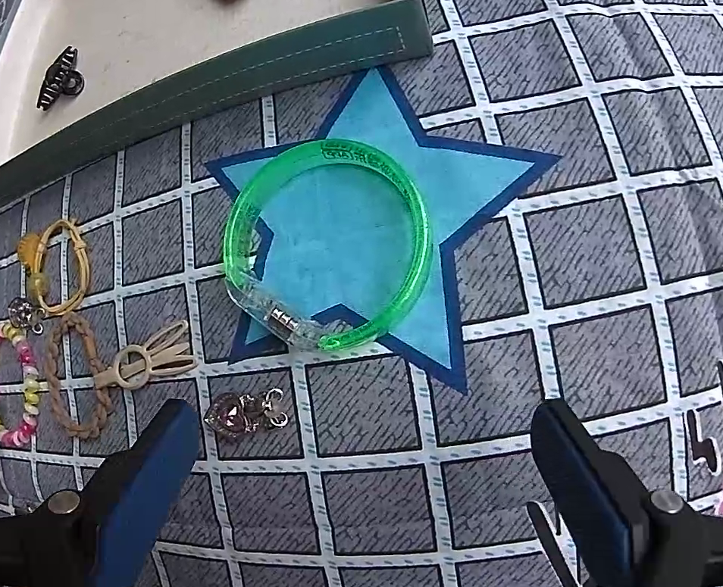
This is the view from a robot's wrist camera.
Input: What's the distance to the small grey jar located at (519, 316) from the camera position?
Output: I don't see the small grey jar anywhere in the frame.
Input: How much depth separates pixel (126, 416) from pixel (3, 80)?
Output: 5.0 centimetres
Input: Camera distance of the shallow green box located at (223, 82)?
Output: 17.2 centimetres
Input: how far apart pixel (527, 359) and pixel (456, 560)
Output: 7.5 centimetres
